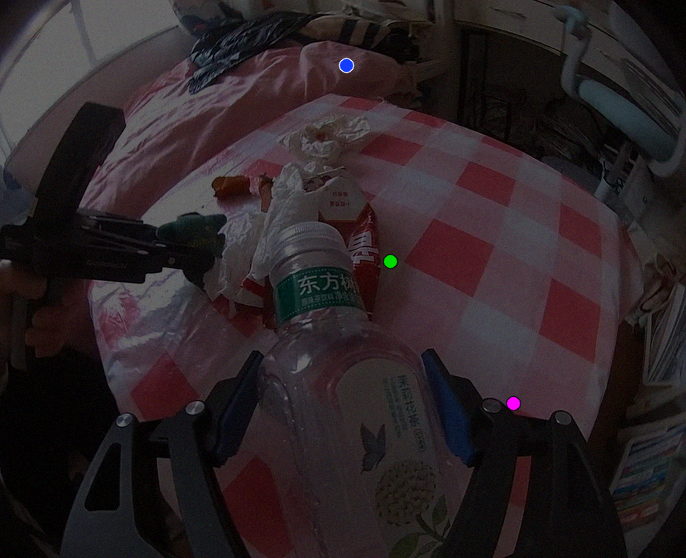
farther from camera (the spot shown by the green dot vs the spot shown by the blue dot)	The spot shown by the blue dot.
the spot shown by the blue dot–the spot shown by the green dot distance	0.488 m.
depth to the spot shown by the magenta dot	0.120 m.
